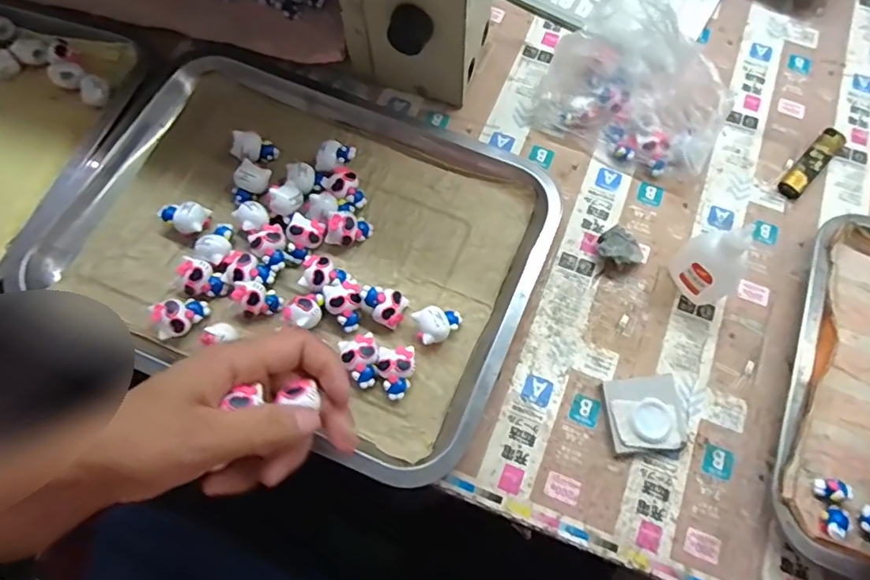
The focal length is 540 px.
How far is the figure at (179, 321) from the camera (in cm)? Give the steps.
Opposite edges: (149, 312), (210, 312)
Actual span ≈ 4.4 cm
Span in the image = 210 - 149 = 61 px
Distance from the camera = focal length × actual span / span in the image = 540 × 4.4 / 61 = 39.0 cm
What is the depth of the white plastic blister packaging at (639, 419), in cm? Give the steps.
Opposite edges: (606, 413), (686, 413)
Actual span ≈ 5.6 cm
Span in the image = 686 - 606 = 80 px
Distance from the camera = focal length × actual span / span in the image = 540 × 5.6 / 80 = 37.8 cm
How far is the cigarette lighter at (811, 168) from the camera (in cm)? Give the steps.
Opposite edges: (839, 132), (782, 195)
Actual span ≈ 7.3 cm
Span in the image = √((839 - 782)² + (195 - 132)²) = 85 px
Distance from the camera = focal length × actual span / span in the image = 540 × 7.3 / 85 = 46.4 cm
